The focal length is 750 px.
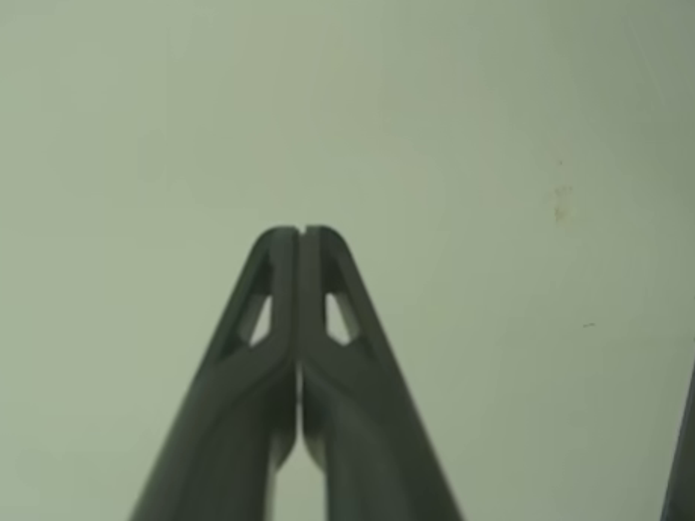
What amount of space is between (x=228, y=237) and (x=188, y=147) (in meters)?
0.087

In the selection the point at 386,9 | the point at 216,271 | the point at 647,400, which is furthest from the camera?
the point at 647,400

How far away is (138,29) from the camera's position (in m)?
0.537

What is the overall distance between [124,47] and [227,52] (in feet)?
0.246

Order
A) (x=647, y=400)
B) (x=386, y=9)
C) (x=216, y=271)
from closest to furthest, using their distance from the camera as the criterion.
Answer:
(x=386, y=9), (x=216, y=271), (x=647, y=400)

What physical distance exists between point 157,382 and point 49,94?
0.279 m

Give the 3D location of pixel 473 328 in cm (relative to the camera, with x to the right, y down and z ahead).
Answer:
(12.0, 6.5, 71.0)

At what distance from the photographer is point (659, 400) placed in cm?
78.7

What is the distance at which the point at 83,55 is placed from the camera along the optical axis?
0.539 m

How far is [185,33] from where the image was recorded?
1.782 feet

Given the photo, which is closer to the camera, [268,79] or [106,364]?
[268,79]

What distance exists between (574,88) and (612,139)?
6.2cm

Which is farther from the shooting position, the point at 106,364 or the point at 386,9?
the point at 106,364

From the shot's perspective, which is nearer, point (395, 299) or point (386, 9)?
point (386, 9)

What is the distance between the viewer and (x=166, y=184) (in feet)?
1.960

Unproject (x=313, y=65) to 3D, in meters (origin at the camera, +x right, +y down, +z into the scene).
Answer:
(-0.025, -0.149, 0.569)

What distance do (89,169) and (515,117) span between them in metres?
0.347

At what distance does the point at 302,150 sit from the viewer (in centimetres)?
60.1

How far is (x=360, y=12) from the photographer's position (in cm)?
55.5

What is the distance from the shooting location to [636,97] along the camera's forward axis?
0.623m

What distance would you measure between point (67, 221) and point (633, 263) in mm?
507

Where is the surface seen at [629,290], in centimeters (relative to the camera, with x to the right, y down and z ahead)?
(26.9, 2.9, 71.5)

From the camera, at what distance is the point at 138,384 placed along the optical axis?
68.4cm
